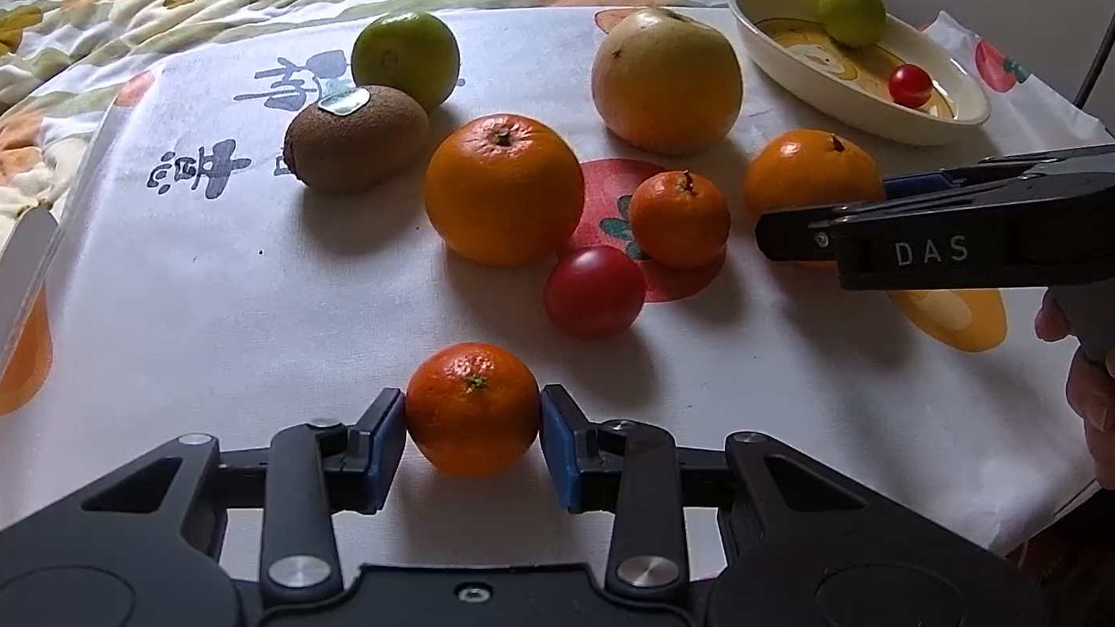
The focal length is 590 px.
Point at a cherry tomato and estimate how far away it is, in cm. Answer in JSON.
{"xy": [596, 288], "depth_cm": 17.8}
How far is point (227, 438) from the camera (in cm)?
16.6
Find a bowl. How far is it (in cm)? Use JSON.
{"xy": [776, 13], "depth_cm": 36.9}
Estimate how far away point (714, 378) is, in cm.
17.9
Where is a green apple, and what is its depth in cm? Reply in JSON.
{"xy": [407, 53], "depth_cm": 25.7}
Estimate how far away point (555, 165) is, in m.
0.194
